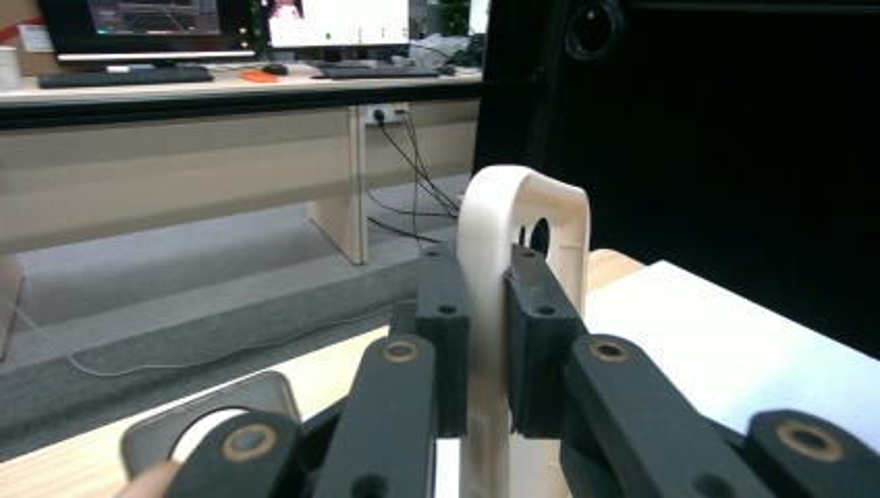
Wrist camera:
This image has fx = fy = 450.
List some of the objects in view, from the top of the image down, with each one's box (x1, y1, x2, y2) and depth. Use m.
computer monitor: [39, 0, 255, 66]; 1.403 m
office desk: [0, 64, 482, 274]; 1.246 m
black keyboard: [37, 66, 214, 89]; 1.437 m
black keyboard: [320, 66, 440, 79]; 1.656 m
power outlet: [361, 102, 409, 125]; 1.627 m
office desk: [0, 251, 643, 498]; 0.371 m
office desk: [583, 261, 880, 452]; 0.481 m

